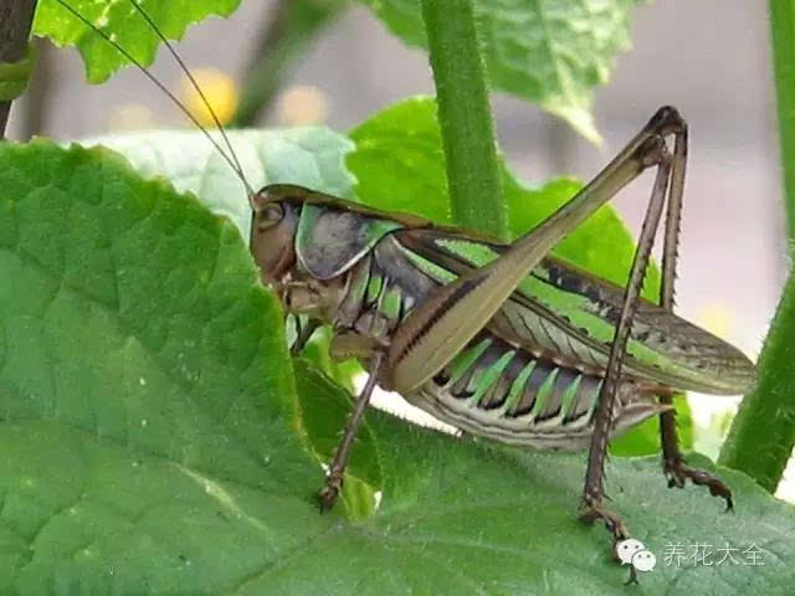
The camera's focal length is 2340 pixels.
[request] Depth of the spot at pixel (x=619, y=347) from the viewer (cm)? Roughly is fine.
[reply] Its depth is about 18 centimetres.
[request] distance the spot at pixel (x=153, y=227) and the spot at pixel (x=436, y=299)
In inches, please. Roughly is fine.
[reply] About 2 inches.
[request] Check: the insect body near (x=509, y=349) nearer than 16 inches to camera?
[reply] yes
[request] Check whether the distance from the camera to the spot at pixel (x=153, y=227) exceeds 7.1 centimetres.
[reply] yes
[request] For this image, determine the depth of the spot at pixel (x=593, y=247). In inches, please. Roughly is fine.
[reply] About 9 inches from the camera.
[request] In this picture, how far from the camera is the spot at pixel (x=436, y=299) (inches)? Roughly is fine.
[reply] The spot at pixel (x=436, y=299) sits about 8 inches away.
